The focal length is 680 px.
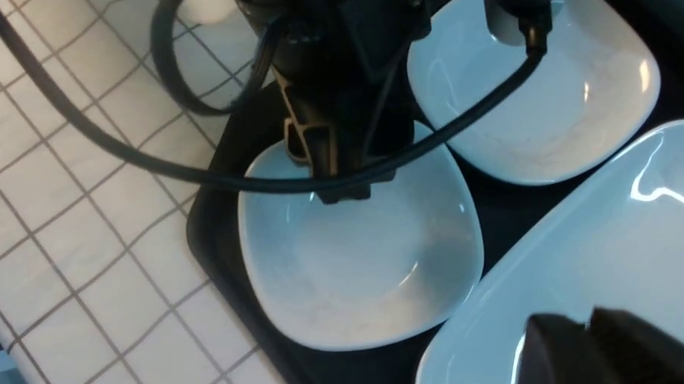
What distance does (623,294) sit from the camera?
0.37 meters

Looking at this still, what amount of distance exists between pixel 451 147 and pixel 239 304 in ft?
0.49

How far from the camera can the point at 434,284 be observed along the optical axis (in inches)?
14.49

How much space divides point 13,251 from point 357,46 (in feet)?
0.88

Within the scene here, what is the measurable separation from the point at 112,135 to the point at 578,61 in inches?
11.35

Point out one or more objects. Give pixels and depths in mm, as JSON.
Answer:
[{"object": "tiled tabletop", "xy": [23, 113], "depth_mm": 436}, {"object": "plate", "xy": [661, 240], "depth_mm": 375}]

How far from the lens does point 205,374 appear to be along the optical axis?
37.1 centimetres

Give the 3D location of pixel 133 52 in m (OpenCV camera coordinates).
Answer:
(-0.137, -0.091, 0.443)

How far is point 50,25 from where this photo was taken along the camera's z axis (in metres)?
0.46

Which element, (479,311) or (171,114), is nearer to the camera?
(479,311)

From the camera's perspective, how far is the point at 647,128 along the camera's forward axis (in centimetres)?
39.8

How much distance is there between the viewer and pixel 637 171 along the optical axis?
1.249 ft

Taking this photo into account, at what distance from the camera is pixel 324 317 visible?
0.37 metres

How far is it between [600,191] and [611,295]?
2.23 inches

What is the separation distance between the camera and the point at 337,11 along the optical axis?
239mm

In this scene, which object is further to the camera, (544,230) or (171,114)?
(171,114)

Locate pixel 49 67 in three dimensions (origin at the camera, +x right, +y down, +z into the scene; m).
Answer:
(-0.192, -0.082, 0.445)
